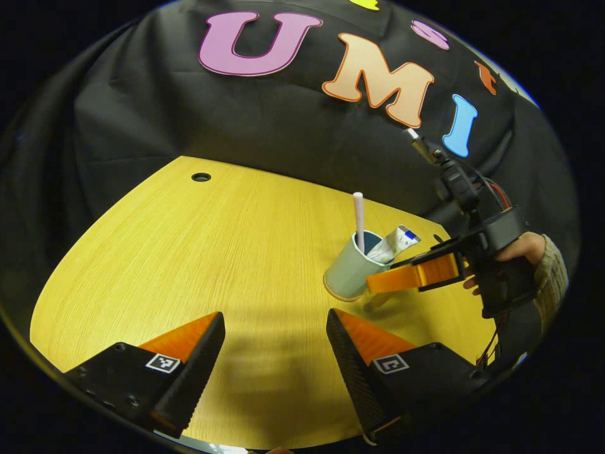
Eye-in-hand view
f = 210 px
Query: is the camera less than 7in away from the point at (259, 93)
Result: No
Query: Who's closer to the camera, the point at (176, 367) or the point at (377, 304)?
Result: point at (176, 367)
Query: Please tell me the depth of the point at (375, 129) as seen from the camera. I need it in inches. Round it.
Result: 20
